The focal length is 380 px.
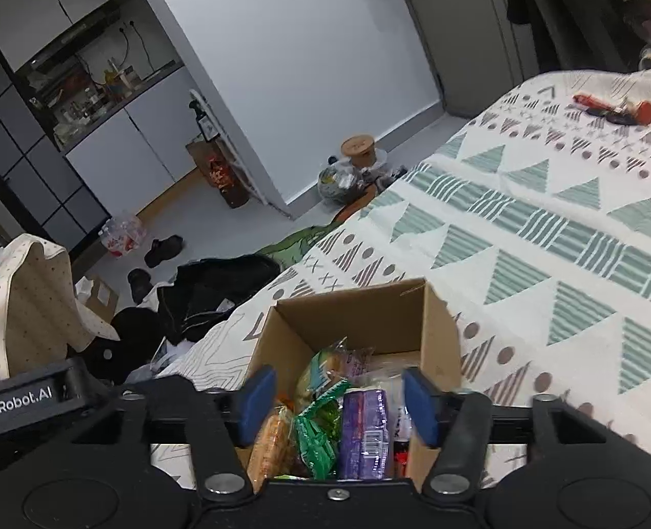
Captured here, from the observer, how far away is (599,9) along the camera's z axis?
484 millimetres

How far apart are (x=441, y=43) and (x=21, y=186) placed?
2.97m

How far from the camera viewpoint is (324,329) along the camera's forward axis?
366mm

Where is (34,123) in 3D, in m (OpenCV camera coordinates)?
(-2.178, -1.072, 2.100)

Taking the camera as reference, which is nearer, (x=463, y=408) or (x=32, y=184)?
(x=463, y=408)

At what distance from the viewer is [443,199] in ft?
1.66

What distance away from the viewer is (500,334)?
32.4 centimetres

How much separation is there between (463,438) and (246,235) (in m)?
1.62

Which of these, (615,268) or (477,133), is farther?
(477,133)

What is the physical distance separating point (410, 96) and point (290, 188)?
70.1cm

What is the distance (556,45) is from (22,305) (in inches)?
55.18

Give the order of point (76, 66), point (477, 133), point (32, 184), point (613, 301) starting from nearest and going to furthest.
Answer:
1. point (613, 301)
2. point (477, 133)
3. point (76, 66)
4. point (32, 184)

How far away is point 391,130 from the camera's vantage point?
1608 mm

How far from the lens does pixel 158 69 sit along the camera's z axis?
7.767 ft

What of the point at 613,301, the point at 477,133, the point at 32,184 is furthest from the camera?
the point at 32,184

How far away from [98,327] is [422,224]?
83.8 cm

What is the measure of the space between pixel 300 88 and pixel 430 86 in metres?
0.67

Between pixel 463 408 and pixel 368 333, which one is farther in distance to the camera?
pixel 368 333

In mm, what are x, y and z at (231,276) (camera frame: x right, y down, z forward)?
(-280, 33, 1120)

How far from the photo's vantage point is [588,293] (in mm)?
306

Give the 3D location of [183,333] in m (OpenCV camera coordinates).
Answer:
(-0.400, 0.191, 1.012)

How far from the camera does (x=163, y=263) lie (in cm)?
180.2

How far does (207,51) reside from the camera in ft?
3.72
